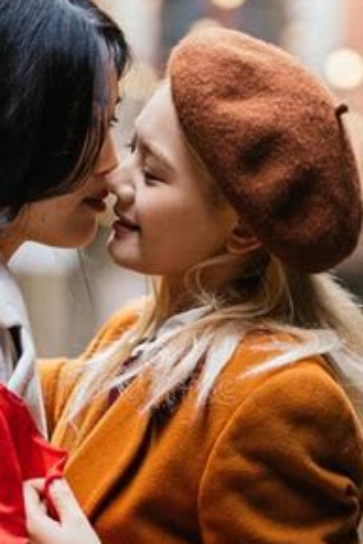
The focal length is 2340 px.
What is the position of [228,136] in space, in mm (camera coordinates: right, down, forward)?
(51, -148, 2577)

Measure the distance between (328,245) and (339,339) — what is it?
0.41 ft

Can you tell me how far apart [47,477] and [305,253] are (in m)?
0.39

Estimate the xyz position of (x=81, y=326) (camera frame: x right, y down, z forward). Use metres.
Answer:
(-0.89, 0.48, 20.85)

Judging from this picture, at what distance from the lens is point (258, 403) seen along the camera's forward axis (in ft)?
8.15

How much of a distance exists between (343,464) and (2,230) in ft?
1.47

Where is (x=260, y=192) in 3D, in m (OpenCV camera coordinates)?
(0.09, -0.09, 2.57)

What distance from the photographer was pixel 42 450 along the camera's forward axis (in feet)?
8.12

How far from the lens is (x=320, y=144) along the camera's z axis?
258cm

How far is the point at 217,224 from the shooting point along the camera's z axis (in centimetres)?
267

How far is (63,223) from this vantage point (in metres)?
2.62

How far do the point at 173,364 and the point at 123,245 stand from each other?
0.17m

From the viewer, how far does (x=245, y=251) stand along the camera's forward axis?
2692 mm

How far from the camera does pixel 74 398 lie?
280 centimetres

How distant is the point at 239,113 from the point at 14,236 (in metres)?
0.28

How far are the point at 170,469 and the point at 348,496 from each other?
0.19m

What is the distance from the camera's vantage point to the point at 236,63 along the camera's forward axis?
2605mm

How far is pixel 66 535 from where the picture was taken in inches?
95.2
